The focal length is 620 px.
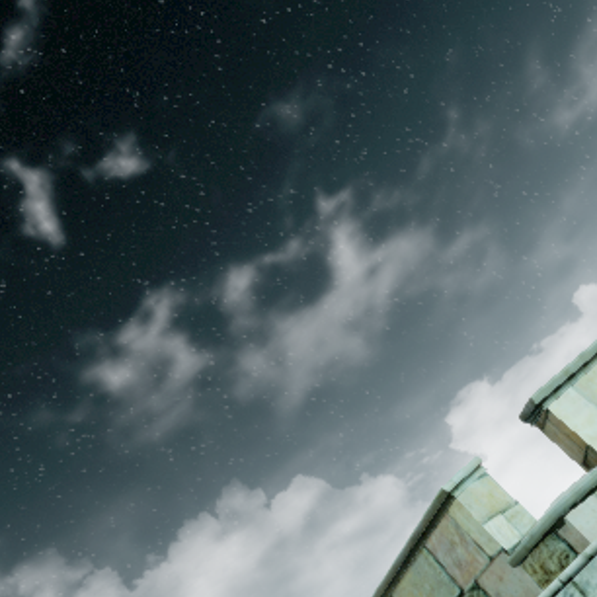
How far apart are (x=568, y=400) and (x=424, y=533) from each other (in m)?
1.83

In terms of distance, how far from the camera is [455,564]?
5375mm

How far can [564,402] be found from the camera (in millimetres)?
5091

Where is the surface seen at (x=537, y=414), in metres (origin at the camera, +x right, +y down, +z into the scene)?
(2.15, 1.06, 5.34)

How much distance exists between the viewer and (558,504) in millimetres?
4508

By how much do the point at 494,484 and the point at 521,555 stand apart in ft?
2.91

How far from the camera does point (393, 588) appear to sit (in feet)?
19.9

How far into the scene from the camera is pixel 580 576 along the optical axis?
2.02m

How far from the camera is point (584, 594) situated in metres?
1.99

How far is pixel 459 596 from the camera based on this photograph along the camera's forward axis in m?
5.38

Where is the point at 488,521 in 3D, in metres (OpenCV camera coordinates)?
(1.69, 1.98, 5.14)

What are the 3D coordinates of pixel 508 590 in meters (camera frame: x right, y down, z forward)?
(1.83, 2.54, 4.94)

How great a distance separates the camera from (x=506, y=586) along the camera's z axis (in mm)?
4946

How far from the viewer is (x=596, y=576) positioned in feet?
6.50
